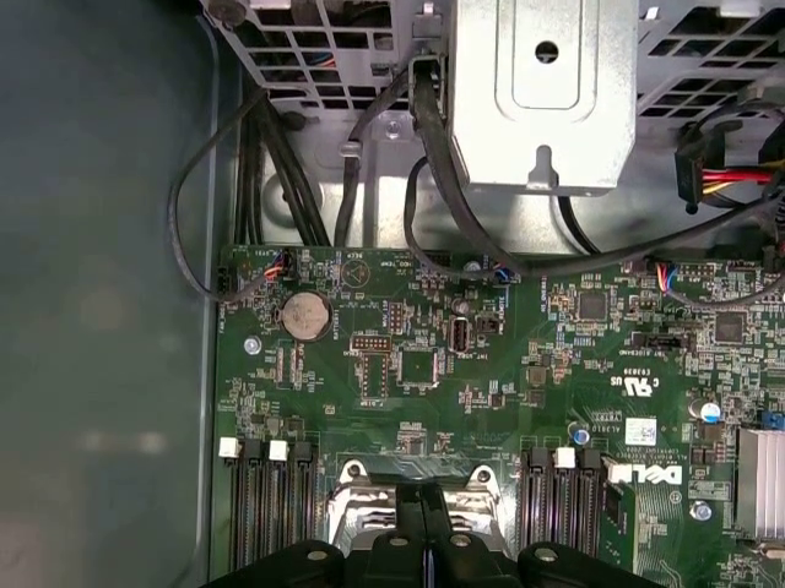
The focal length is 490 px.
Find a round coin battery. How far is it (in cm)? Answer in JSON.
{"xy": [306, 316], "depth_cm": 20.5}
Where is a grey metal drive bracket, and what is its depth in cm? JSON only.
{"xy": [547, 85], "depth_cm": 12.8}
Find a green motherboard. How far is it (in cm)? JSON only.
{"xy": [492, 369], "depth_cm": 20.9}
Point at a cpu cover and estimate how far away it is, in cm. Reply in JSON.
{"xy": [363, 489], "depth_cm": 19.9}
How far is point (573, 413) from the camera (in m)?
0.207
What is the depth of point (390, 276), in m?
0.210
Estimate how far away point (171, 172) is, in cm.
17.3
